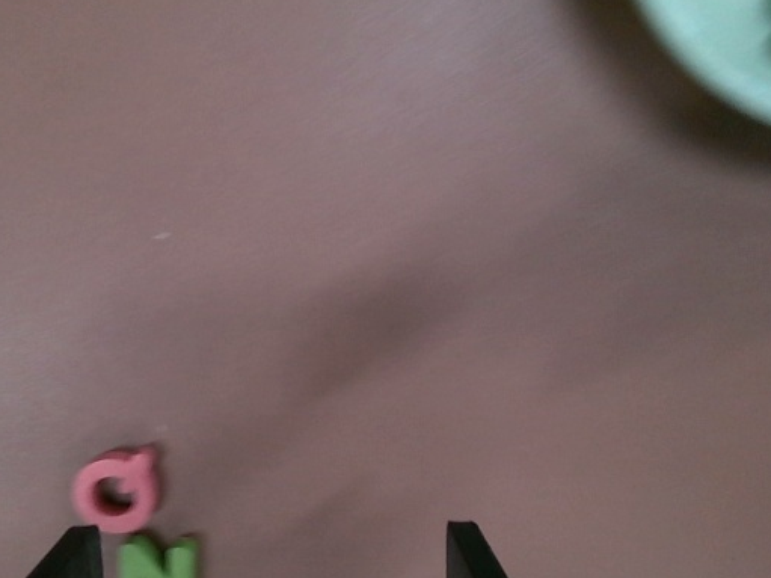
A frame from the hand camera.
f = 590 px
For the green plate at [709, 8] to get to the pink letter, it must be dragged across the image to the left.
The vertical direction in the picture that takes the green plate at [709, 8] to the pink letter is down.
